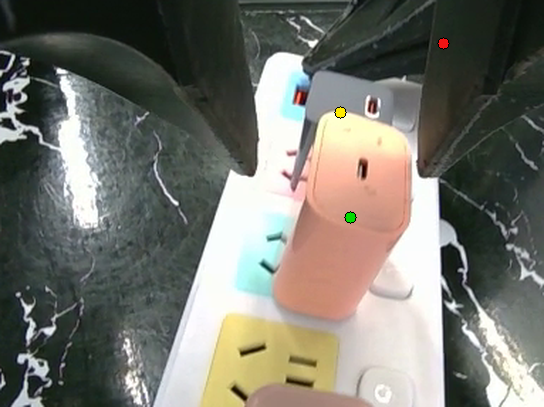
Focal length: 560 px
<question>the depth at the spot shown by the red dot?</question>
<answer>115mm.</answer>
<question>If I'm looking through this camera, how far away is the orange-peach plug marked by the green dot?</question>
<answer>Estimated at 132mm.</answer>
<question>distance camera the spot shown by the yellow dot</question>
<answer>157mm from the camera.</answer>
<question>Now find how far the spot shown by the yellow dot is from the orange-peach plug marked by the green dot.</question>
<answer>Close to 38mm.</answer>
